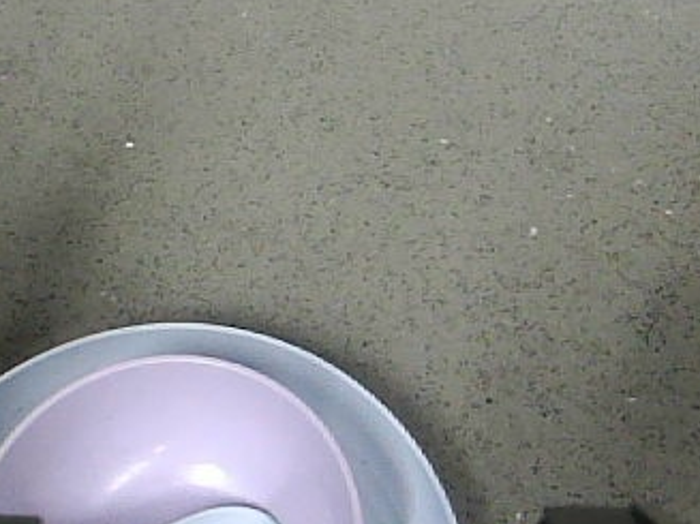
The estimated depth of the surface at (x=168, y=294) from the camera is 0.47 meters.
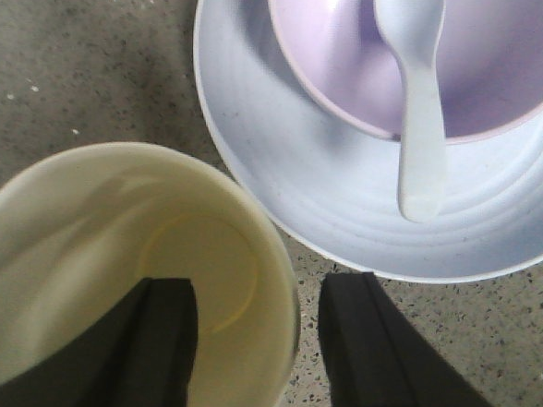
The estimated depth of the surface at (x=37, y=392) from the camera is 0.07 meters.
